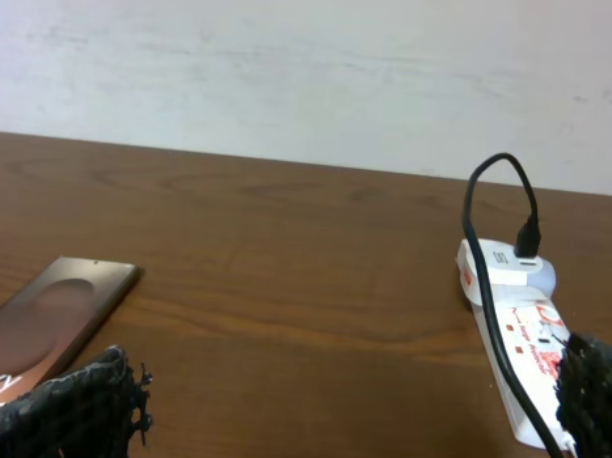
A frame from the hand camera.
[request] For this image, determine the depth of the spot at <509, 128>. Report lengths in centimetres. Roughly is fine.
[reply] 55cm.
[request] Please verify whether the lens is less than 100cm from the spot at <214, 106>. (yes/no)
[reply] Yes.
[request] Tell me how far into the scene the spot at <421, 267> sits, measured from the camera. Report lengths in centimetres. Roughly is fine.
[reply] 41cm.
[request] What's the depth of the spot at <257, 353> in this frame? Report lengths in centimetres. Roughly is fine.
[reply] 31cm.
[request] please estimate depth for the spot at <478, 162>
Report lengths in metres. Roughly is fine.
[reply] 0.58m.
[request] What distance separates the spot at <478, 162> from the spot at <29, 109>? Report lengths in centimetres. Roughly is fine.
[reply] 66cm.
